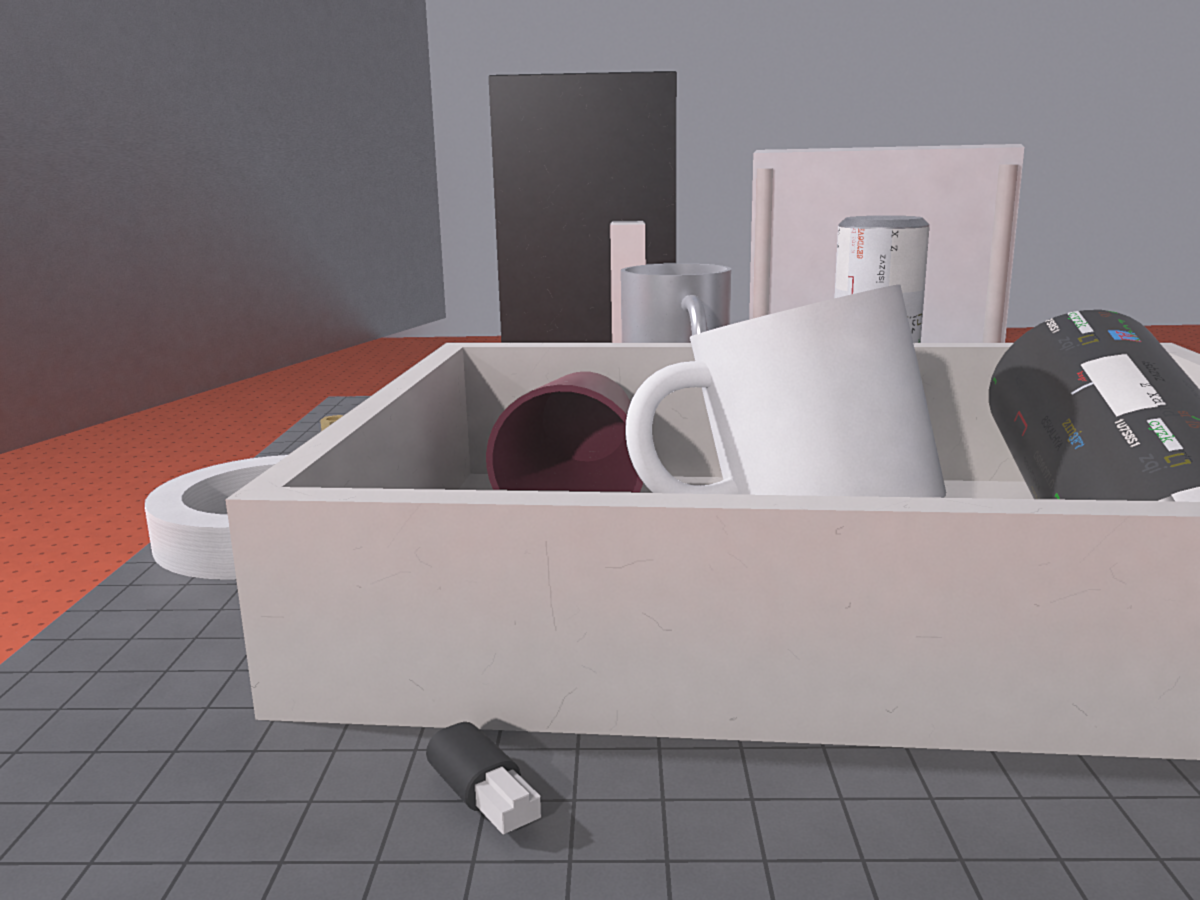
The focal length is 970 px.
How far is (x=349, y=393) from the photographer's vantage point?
12.264 feet

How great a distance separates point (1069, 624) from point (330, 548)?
215 millimetres

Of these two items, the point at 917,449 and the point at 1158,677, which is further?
the point at 917,449

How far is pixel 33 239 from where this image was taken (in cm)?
306.8

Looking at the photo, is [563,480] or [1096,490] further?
[563,480]

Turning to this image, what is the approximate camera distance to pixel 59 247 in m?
3.158

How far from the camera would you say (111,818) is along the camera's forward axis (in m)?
0.267

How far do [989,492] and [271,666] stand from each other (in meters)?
0.363

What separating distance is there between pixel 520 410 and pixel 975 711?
245 mm

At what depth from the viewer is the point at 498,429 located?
439mm

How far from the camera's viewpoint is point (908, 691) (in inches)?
11.27

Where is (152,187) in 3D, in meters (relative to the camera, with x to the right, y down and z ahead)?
(-1.605, -0.941, 3.492)

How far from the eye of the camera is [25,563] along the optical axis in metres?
2.175

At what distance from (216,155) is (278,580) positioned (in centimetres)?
392.0

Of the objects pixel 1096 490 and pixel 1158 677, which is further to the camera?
pixel 1096 490

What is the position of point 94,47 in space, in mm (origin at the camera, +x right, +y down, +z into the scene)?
(-1671, -1330, 3218)

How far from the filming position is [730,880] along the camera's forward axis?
0.785ft
